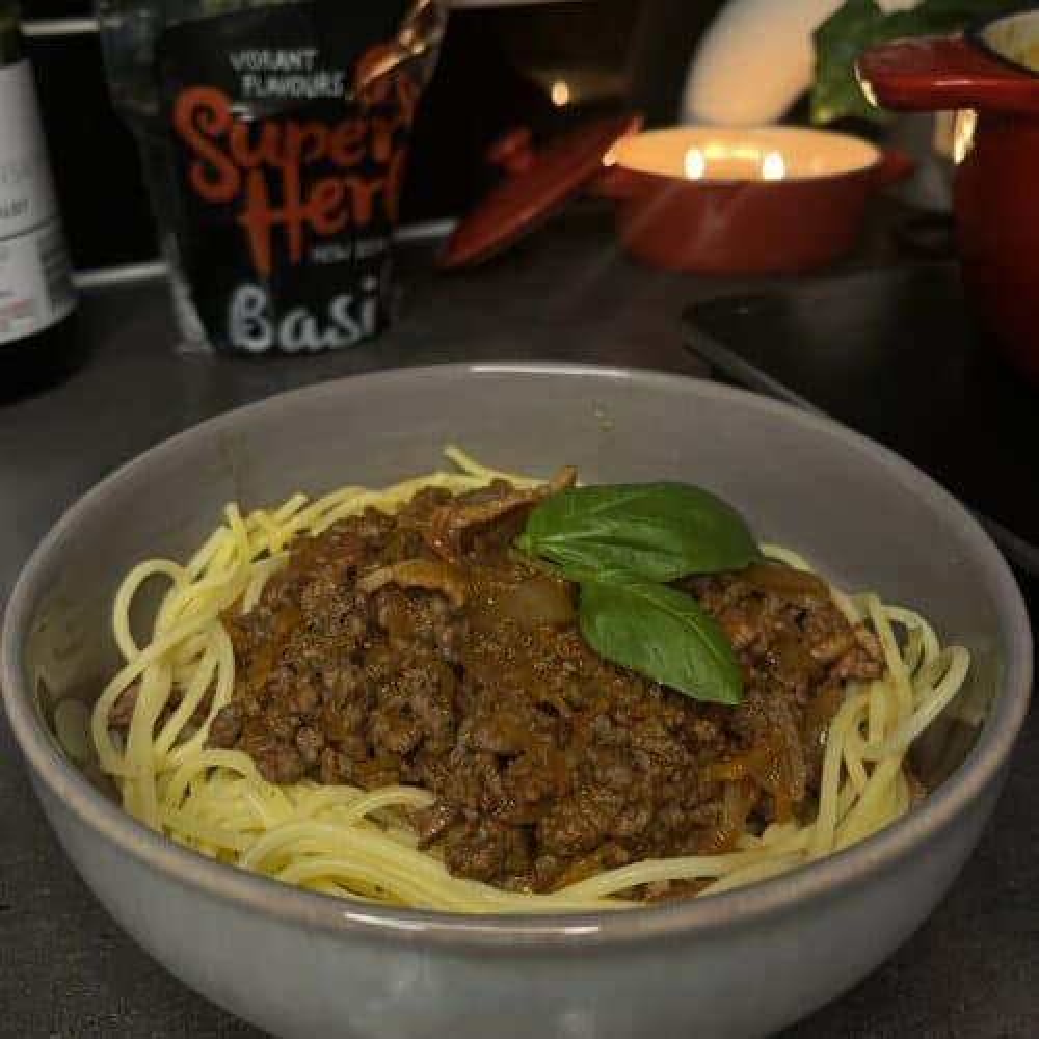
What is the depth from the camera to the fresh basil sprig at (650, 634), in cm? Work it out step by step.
Opposite edges: (578, 598), (741, 674)
Physical size across the view ≈ 3.6 cm
Size in pixels = √((741 - 578)² + (674 - 598)²) = 180 px
Focal length ≈ 1290 px
Depth = focal length · physical size / size in pixels = 1290 · 3.6 / 180 = 25.8 cm
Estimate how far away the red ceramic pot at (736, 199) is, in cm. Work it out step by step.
Opposite edges: (601, 176), (906, 176)
Physical size across the view ≈ 12.9 cm
Size in pixels = 906 - 601 = 305 px
Depth = focal length · physical size / size in pixels = 1290 · 12.9 / 305 = 54.6 cm
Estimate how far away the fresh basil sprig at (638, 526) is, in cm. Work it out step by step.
Opposite edges: (519, 538), (753, 538)
Physical size across the view ≈ 5.0 cm
Size in pixels = 753 - 519 = 234 px
Depth = focal length · physical size / size in pixels = 1290 · 5.0 / 234 = 27.6 cm
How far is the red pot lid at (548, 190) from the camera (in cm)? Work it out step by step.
Opposite edges: (444, 269), (626, 114)
Physical size across the view ≈ 9.7 cm
Size in pixels = √((626 - 444)² + (269 - 114)²) = 239 px
Depth = focal length · physical size / size in pixels = 1290 · 9.7 / 239 = 52.4 cm
